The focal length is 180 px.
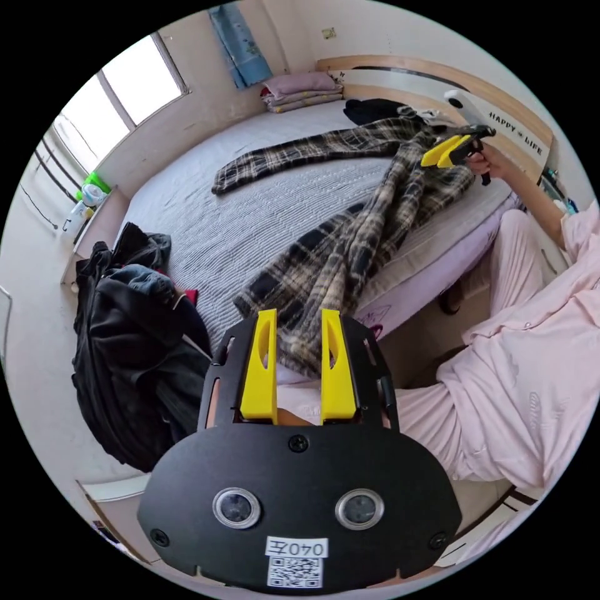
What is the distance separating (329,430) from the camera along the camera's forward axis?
1.96 inches

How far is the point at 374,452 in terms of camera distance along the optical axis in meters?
0.042

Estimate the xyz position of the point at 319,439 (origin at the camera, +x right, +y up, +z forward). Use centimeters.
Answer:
(0.5, -4.4, 4.7)

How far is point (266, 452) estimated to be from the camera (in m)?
0.043

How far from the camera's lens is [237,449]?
1.70 inches

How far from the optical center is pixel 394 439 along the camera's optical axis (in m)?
0.045

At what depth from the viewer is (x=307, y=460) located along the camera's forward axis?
0.136 ft

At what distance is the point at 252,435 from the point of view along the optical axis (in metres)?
0.047

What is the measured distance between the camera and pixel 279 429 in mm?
50

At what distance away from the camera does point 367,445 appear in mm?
44
